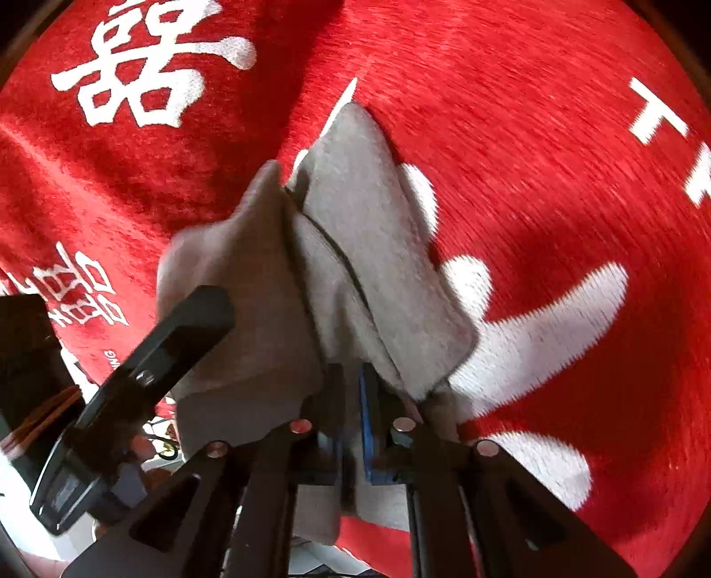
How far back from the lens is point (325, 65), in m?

around 0.152 m

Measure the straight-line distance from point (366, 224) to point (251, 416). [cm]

around 11.3 cm

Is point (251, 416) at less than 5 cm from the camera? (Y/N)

N

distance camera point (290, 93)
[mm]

around 182 mm

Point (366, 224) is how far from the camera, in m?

around 0.129 m

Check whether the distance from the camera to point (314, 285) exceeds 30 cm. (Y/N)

N

